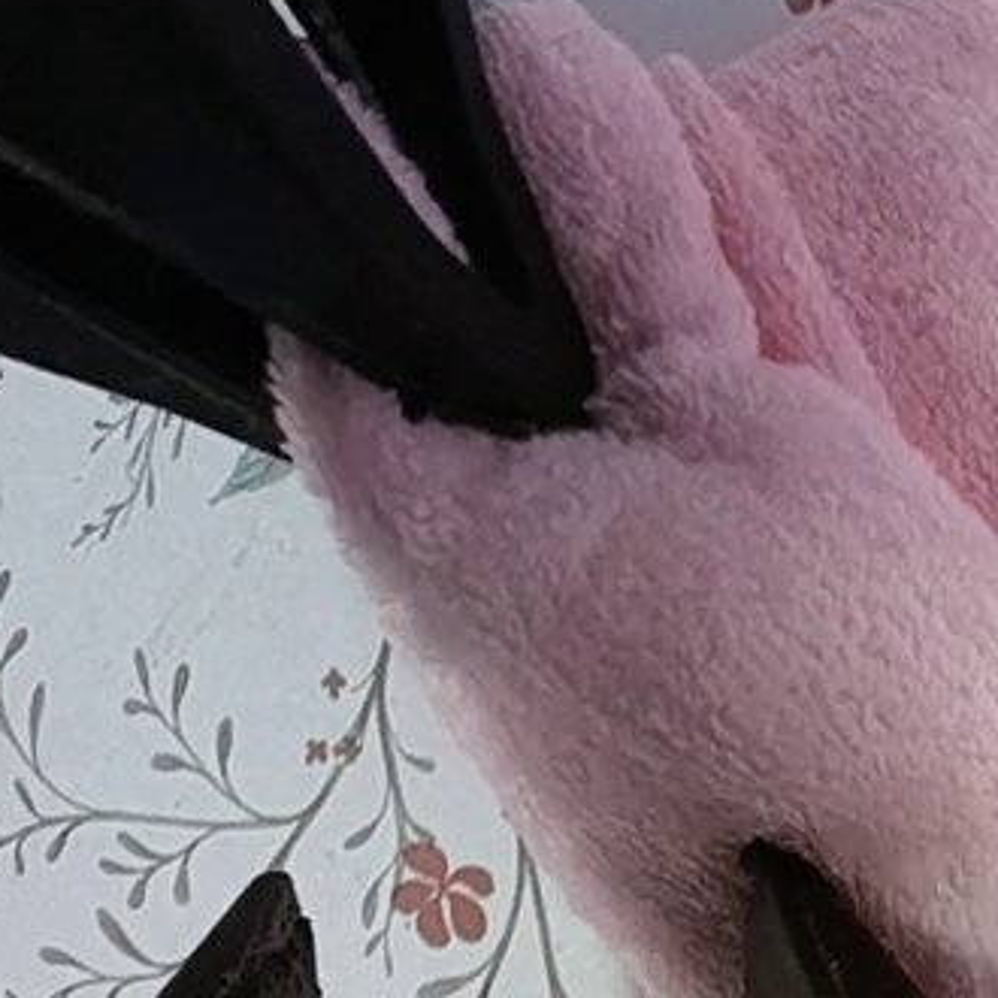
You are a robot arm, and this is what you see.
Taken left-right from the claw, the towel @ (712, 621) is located 1.5 cm to the right.
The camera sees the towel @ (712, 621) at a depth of 8.4 cm.
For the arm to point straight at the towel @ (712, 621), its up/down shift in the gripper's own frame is 3.3 cm up.
